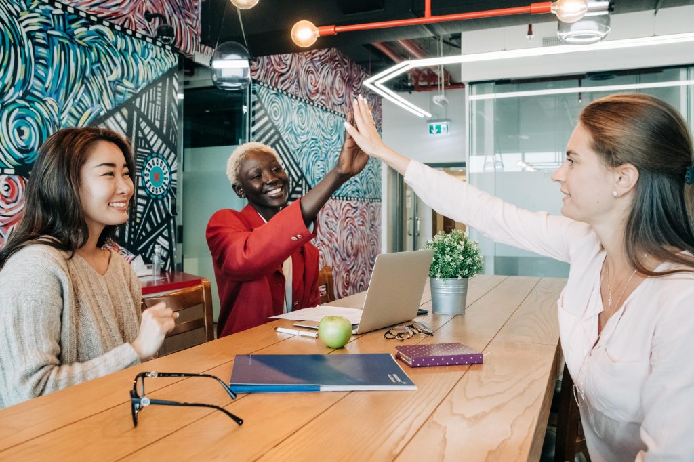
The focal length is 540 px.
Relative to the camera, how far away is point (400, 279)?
1.88 meters

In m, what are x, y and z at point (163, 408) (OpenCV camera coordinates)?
(-0.38, 0.36, 1.10)

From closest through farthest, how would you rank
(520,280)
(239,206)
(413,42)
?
(520,280) < (239,206) < (413,42)

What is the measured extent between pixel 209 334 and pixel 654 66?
5220mm

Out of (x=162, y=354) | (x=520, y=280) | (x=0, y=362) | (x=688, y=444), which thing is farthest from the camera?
(x=520, y=280)

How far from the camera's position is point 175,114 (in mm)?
4422

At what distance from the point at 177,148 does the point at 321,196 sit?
2796mm

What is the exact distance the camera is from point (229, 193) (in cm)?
553

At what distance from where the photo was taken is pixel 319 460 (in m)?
0.89

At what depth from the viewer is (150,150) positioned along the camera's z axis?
414 centimetres

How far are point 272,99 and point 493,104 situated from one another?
95.5 inches

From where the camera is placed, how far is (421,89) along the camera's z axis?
8.72 m

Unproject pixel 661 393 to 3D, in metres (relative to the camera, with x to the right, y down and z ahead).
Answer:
(0.68, 0.35, 1.17)

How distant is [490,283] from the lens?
341cm

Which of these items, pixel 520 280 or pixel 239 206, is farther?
pixel 239 206

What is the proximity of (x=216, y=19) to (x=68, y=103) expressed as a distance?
1750 mm

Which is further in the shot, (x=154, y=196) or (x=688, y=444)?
(x=154, y=196)

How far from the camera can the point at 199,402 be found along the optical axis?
3.74ft

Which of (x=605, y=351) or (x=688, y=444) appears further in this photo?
(x=605, y=351)

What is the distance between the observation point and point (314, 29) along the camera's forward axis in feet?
9.33

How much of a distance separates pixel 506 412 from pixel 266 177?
182 centimetres

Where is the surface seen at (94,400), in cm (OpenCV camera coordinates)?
(-54, 36, 115)

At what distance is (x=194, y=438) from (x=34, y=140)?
2.91m
